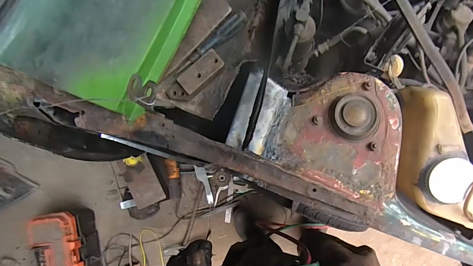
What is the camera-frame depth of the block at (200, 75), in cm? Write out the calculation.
Edge pixels: (182, 88), (219, 55)
Actual size across the line of sight ≈ 8.5 cm
Apparent size = sqrt((219 - 182)^2 + (88 - 55)^2) = 50 px
Focal length ≈ 280 px
Distance = focal length * actual size / apparent size = 280 * 8.5 / 50 = 47.6 cm
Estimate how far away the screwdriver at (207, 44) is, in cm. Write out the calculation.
Edge pixels: (176, 75), (245, 13)
Actual size across the line of sight ≈ 16.1 cm
Apparent size = sqrt((245 - 176)^2 + (75 - 13)^2) = 93 px
Distance = focal length * actual size / apparent size = 280 * 16.1 / 93 = 48.5 cm
